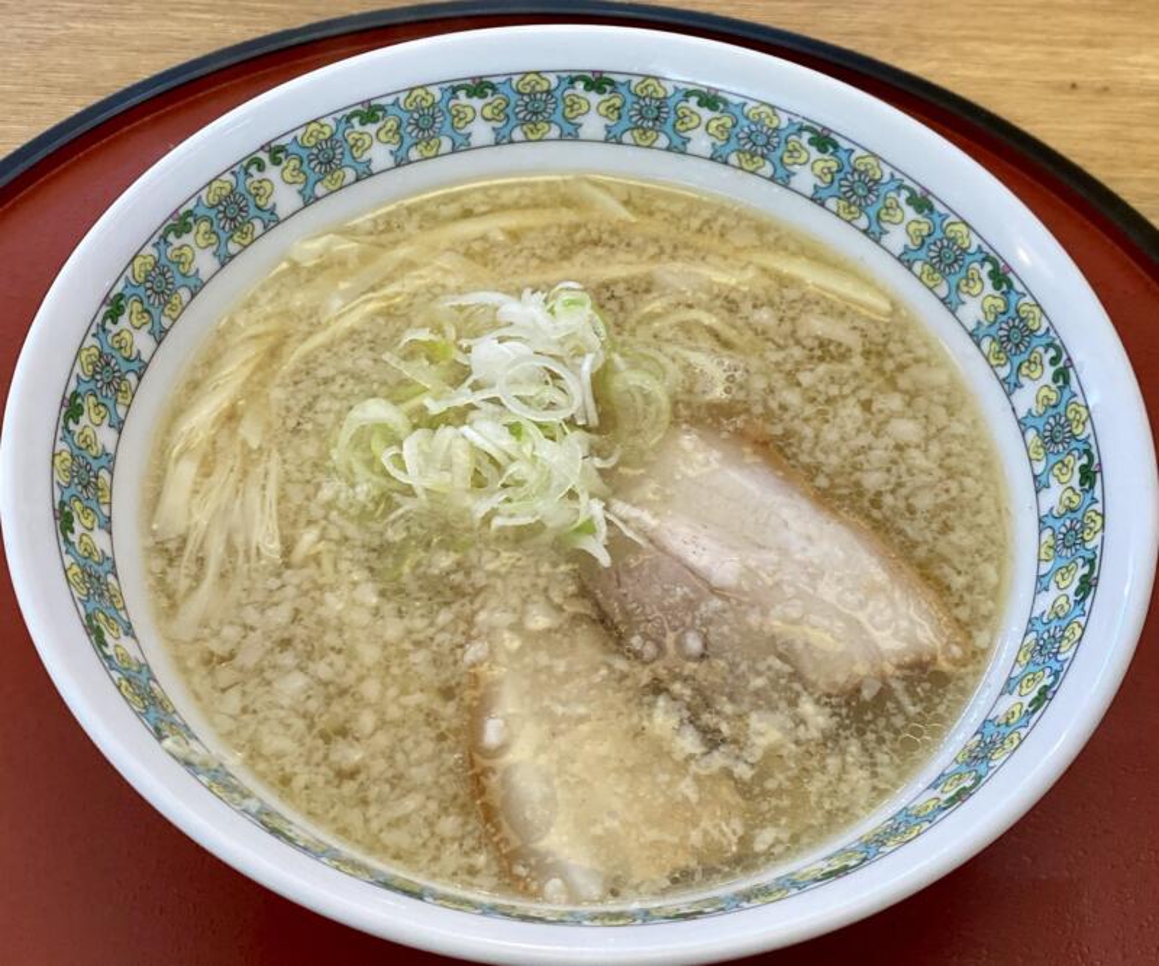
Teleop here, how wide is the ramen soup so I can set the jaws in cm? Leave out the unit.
15.7
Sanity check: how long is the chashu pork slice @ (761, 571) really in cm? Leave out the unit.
6.8
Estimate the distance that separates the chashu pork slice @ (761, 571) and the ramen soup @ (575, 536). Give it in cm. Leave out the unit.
3.5
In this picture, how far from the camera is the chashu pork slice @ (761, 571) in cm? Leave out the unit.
30.7
